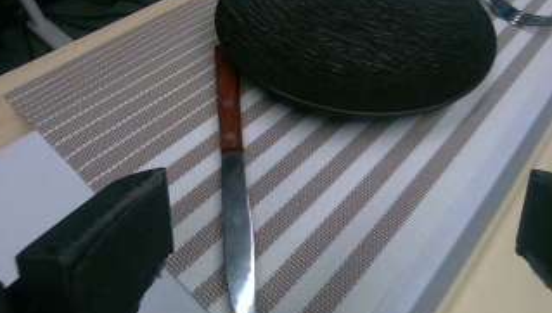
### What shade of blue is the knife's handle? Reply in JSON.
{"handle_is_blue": false, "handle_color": "reddish-brown"}

### Next, the distance between the striped mat at (x=359, y=185) and the knife at (x=234, y=203). Report lengths in m. Leave out the unit.
0.072

### which one is more distant the plate at (x=355, y=25) or the striped mat at (x=359, y=185)
plate

### Depth of the knife at (x=234, y=203) from the viewer? Report lengths in m. Leave out the unit.
0.206

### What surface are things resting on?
They are on a brown and white striped placemat on a light-colored table.

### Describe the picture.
A dark textured plate and a knife with a reddish-brown handle lie on a striped placemat, with part of a fork at the top right and dark gripper fingers at the sides.

### Distance of pixel (x=516, y=30) from the lens? Report lengths in m. Leave out the unit.
0.304

